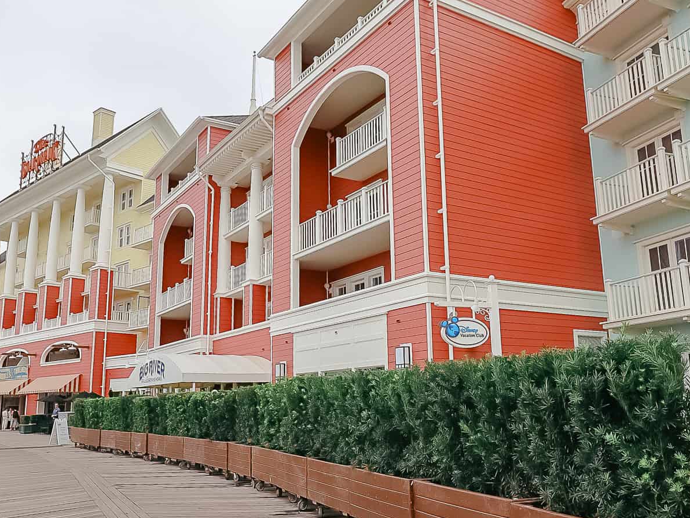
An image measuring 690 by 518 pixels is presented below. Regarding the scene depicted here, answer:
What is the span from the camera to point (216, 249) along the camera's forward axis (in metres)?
26.3

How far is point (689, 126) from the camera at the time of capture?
14.6 meters

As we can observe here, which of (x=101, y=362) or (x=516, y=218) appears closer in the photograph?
(x=516, y=218)

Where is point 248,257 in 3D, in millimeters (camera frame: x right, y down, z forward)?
(-3521, -51, 23192)

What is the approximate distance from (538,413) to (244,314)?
18545mm

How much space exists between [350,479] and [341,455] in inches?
25.7

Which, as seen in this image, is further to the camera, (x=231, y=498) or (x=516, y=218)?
(x=516, y=218)

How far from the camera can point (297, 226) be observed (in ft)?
64.2

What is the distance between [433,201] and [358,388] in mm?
7233

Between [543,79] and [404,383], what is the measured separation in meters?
13.0

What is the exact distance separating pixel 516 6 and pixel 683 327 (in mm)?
9527

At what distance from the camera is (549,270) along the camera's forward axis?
16.2 meters

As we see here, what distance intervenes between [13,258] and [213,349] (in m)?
29.0

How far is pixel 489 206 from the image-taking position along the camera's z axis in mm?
15594

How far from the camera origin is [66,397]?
130ft

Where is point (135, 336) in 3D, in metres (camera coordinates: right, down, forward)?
(-12.46, 4.62, 37.91)

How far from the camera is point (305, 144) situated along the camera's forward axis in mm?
20954

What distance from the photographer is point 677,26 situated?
591 inches

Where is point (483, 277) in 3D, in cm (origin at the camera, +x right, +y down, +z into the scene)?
(324, 43, 1499)

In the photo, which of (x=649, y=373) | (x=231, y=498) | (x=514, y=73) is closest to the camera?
(x=649, y=373)

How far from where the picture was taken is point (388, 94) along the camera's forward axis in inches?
640

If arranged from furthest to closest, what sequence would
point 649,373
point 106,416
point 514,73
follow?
point 106,416 > point 514,73 > point 649,373

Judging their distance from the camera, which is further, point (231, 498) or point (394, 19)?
point (394, 19)
